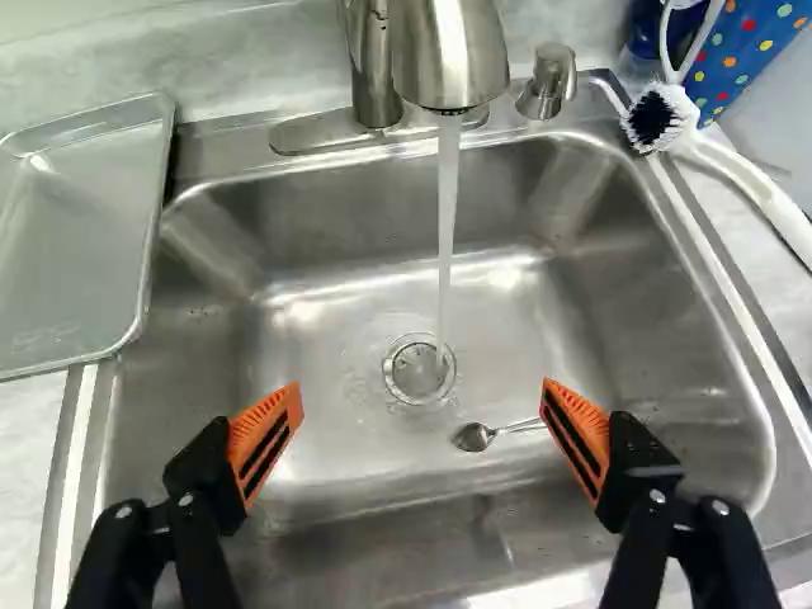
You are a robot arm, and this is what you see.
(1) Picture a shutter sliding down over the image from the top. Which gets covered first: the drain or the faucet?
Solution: The faucet.
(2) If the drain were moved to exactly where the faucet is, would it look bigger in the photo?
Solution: Yes.
